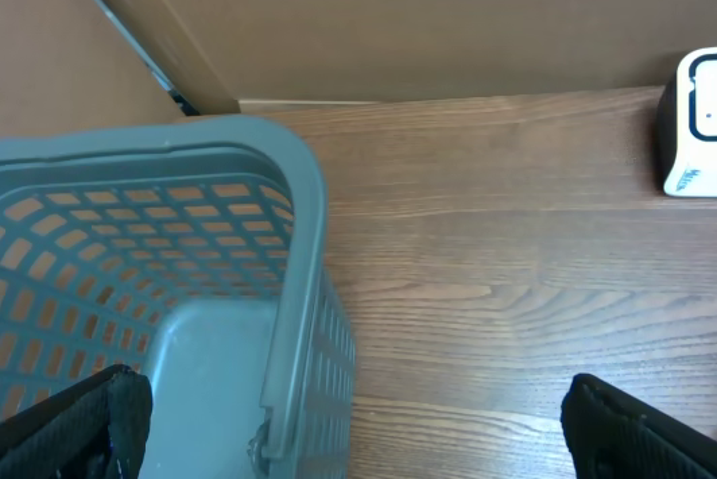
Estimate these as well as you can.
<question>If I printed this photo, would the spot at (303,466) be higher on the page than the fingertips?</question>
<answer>no</answer>
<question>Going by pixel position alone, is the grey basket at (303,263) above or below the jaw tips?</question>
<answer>above</answer>
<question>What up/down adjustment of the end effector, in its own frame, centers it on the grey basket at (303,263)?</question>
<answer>3 centimeters down</answer>
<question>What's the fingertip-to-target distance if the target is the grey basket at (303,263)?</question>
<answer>11 centimeters</answer>
